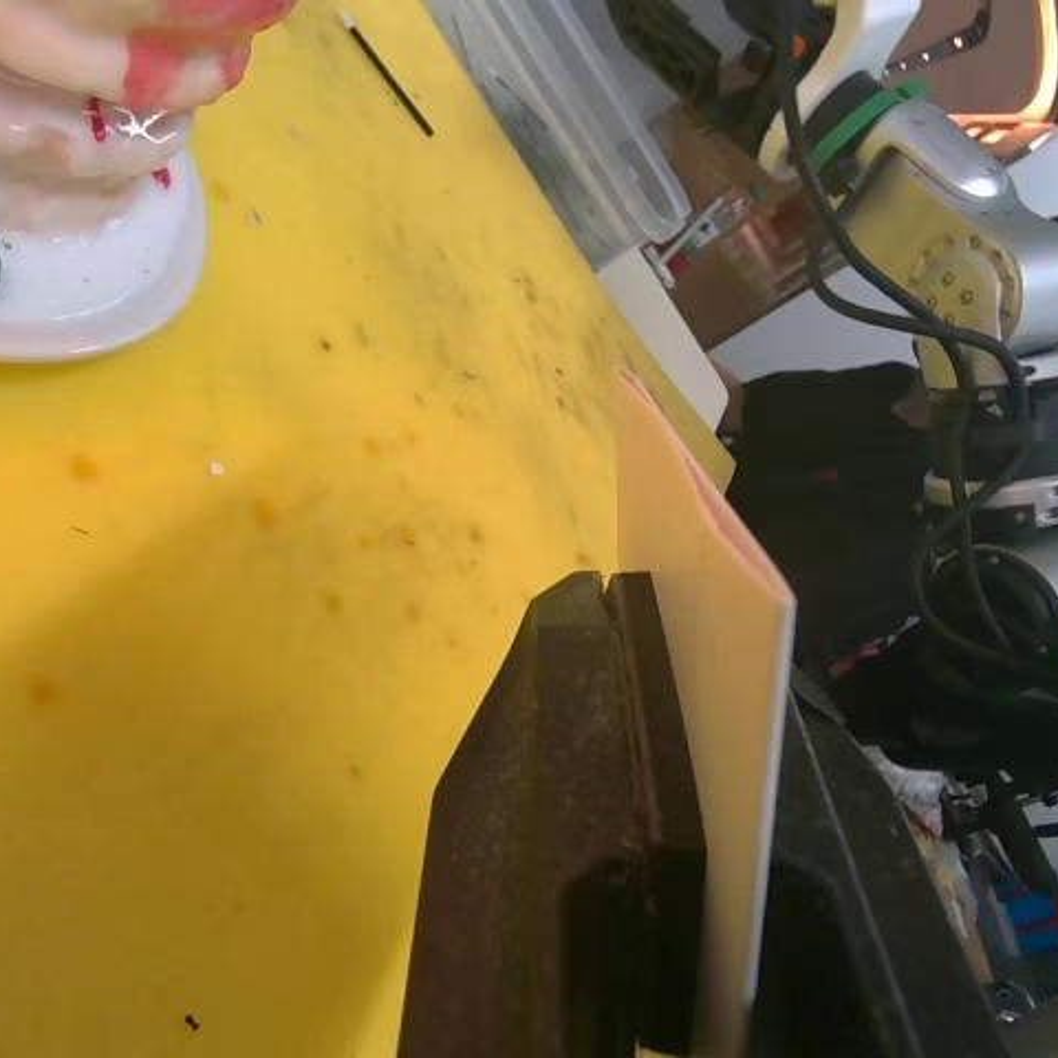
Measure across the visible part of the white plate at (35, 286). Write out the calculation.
Real size ~ 2.1 cm
Opposite edges: (18, 234), (59, 360)
Size in pixels = sqrt((59 - 18)**2 + (360 - 234)**2) = 133 px
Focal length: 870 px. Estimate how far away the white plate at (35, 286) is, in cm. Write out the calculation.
Distance from the camera = focal length * real size / size in pixels = 870 * 2.1 / 133 = 13.7 cm
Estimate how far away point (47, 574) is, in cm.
12.7
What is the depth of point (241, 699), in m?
0.14
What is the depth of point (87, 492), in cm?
14.0
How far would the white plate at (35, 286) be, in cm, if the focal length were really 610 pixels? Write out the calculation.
Distance from the camera = focal length * real size / size in pixels = 610 * 2.1 / 133 = 9.6 cm
